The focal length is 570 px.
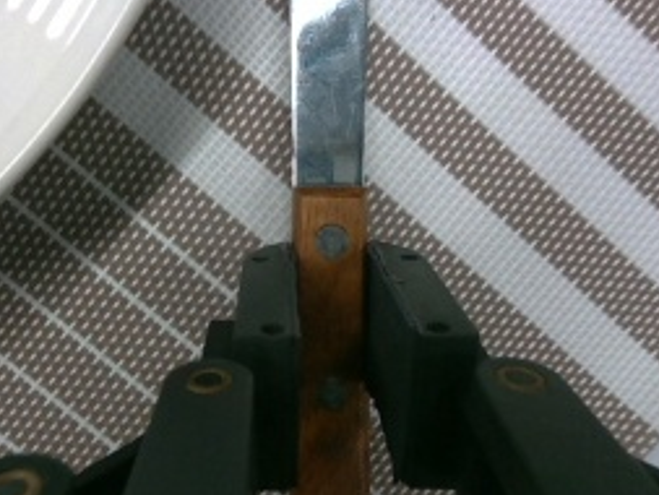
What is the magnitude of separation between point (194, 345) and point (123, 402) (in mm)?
19

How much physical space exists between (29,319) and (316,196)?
66 mm

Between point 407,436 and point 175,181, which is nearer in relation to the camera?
point 407,436

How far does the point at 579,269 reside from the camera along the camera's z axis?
122 millimetres

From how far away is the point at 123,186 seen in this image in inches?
4.34

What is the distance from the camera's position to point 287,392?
7.1 cm

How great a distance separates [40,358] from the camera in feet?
0.37

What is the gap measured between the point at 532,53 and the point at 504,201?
29 millimetres

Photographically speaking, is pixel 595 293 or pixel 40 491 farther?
pixel 595 293

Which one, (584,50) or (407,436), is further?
(584,50)

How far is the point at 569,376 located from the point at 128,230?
0.319ft

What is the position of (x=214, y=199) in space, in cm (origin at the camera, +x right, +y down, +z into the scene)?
(-2.3, -1.0, 11.3)

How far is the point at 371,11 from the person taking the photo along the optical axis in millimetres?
103

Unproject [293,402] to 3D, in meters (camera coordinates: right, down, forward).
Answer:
(-0.005, 0.020, 0.072)

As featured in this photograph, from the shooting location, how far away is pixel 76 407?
114 millimetres

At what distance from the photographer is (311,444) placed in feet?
0.31

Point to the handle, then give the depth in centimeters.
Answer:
[332,243], 9.3 centimeters

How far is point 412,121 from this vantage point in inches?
4.47
